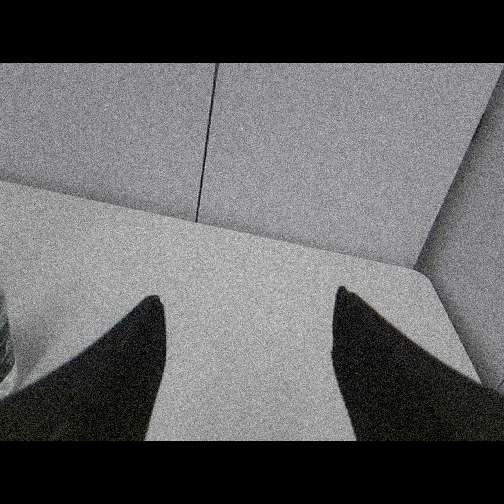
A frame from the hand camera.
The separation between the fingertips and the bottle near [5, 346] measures 279 millimeters.
